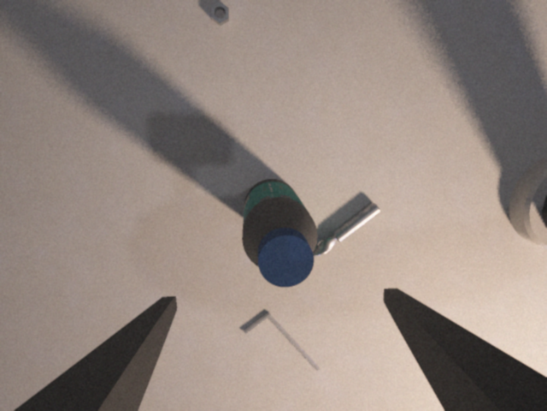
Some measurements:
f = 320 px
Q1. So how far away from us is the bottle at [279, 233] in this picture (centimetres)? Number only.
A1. 17.1

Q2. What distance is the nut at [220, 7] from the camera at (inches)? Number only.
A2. 9.5

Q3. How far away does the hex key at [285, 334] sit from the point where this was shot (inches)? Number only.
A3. 12.5

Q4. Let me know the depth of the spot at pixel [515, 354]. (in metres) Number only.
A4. 0.348

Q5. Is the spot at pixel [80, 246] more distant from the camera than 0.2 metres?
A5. yep

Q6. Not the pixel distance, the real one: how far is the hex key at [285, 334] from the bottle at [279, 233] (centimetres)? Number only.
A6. 18.4

